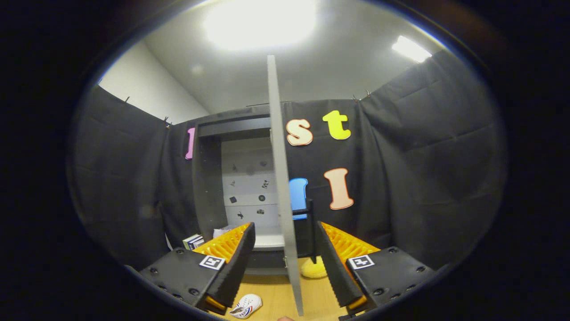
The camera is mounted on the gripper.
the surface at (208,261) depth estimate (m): 0.057
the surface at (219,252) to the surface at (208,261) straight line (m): 0.020
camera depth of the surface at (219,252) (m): 0.076
